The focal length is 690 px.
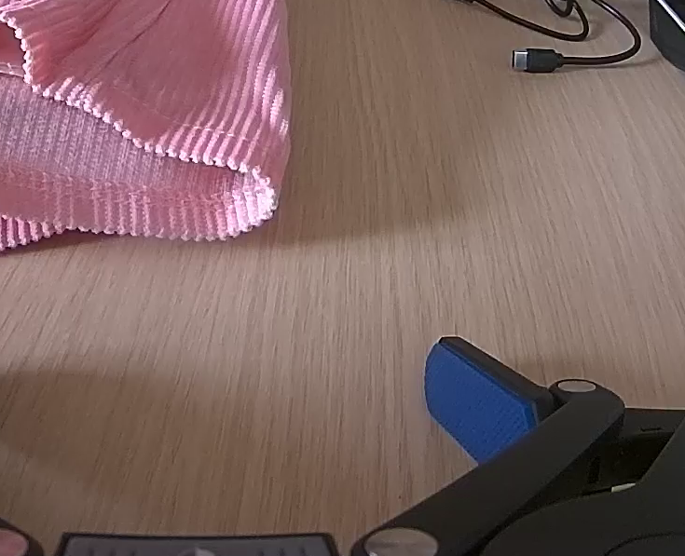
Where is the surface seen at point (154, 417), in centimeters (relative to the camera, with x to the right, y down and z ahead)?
(-3.9, 3.0, 14.3)

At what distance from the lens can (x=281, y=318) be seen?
0.556ft

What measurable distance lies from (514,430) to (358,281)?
0.09 m

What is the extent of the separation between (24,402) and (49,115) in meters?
0.07

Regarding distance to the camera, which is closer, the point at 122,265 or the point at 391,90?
the point at 122,265

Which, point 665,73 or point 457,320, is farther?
point 665,73

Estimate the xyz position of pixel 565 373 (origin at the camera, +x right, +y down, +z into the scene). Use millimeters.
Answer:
(58, 25, 173)

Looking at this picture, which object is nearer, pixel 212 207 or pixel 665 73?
pixel 212 207

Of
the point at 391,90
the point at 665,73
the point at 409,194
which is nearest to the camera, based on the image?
the point at 409,194

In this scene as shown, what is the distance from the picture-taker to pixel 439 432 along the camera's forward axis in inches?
6.02

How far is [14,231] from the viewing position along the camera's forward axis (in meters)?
0.16

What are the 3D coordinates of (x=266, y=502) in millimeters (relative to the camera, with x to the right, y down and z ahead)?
(-14, 45, 134)

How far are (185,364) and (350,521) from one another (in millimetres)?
52

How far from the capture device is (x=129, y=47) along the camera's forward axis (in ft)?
0.55

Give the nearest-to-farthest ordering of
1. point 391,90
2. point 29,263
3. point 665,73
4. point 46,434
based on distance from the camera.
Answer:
point 46,434
point 29,263
point 391,90
point 665,73

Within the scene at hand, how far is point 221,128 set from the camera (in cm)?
16.5

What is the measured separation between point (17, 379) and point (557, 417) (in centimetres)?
11.2

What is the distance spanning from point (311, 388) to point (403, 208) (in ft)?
0.23

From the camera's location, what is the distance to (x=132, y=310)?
16.1 centimetres

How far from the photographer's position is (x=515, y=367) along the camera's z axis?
173 millimetres

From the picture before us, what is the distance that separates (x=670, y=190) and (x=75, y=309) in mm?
203

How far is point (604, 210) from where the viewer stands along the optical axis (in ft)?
0.73

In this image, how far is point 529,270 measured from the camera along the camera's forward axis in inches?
7.77
